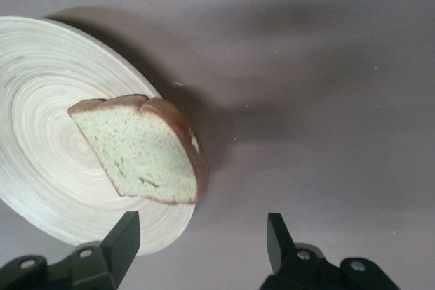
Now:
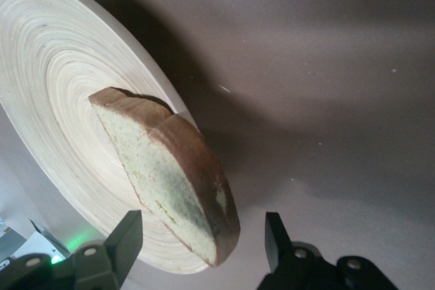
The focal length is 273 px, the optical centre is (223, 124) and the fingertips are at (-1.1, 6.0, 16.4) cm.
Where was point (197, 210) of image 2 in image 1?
[180, 155]
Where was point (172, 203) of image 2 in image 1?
[157, 166]
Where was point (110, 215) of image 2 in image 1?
[85, 227]
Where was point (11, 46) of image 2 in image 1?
out of view
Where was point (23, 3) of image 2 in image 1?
[3, 41]
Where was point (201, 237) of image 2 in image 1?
[184, 180]
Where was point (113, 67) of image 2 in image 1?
[88, 81]
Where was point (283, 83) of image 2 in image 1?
[217, 71]
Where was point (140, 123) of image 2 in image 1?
[130, 106]
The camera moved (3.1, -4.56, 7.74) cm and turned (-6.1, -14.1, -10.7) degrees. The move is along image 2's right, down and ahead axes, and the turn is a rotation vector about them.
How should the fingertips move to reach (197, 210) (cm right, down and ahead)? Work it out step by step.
In image 1: (180, 155)
Lens distortion: small
Without the rotation = (180, 155) rotated by (6.1, 14.1, 10.7) degrees = (245, 124)
Disparity in y = 124 - 210 = -86 px
Pixels from centre = 124 - 124 = 0 px
Depth = (focal length * move down - pixels from centre * move ahead) / disparity = (273 * (-4.56) - 0 * 7.74) / (-86) = (-1244.88 - 0) / (-86) = -1244.88 / (-86) = 14.5 cm
Right of the camera = (x - centre x) * depth / focal length = (197 - 223) * 14.5 / 273 = -1.4 cm
Down from the camera = (y - centre y) * depth / focal length = (210 - 124) * 14.5 / 273 = 4.6 cm
Offset = (right, down, depth) - fingertips = (-1.4, 4.6, 14.5) - (-1.1, 6.0, 16.4) = (-0.3, -1.4, -1.9) cm
If I closed now, would that point be between the fingertips? maybe
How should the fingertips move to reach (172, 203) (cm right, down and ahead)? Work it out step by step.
In image 1: (157, 166)
Lens distortion: small
Without the rotation = (157, 166) rotated by (6.1, 14.1, 10.7) degrees = (222, 130)
Disparity in y = 130 - 203 = -73 px
Pixels from centre = 130 - 124 = 6 px
Depth = (focal length * move down - pixels from centre * move ahead) / disparity = (273 * (-4.56) - 6 * 7.74) / (-73) = (-1244.88 - 46.44) / (-73) = -1291.32 / (-73) = 17.7 cm
Right of the camera = (x - centre x) * depth / focal length = (172 - 223) * 17.7 / 273 = -3.3 cm
Down from the camera = (y - centre y) * depth / focal length = (203 - 124) * 17.7 / 273 = 5.1 cm
Offset = (right, down, depth) - fingertips = (-3.3, 5.1, 17.7) - (-1.1, 6.0, 16.4) = (-2.2, -0.9, 1.3) cm
If I closed now, would that point be between the fingertips? maybe
